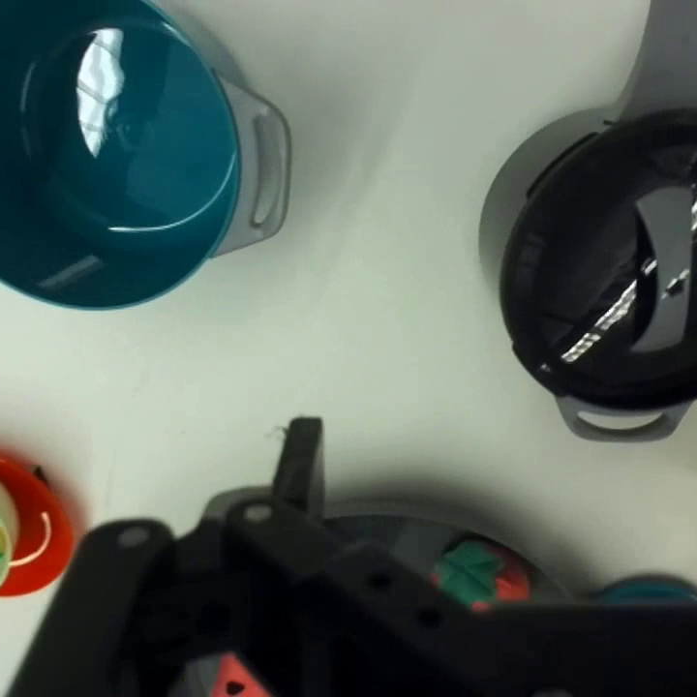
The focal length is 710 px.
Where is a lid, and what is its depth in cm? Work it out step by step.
Pixel: (657, 253)
Endpoints: (656, 112), (656, 408)
Span in pixels = 408 − 112 = 296 px
Real span ≈ 11.0 cm
Depth = focal length × real span / span in pixels = 710 × 11.0 / 296 = 26.4 cm
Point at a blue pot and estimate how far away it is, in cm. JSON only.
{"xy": [89, 156], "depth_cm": 31.5}
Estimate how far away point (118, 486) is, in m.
0.389
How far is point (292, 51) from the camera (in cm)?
30.3
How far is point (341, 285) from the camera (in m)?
0.344
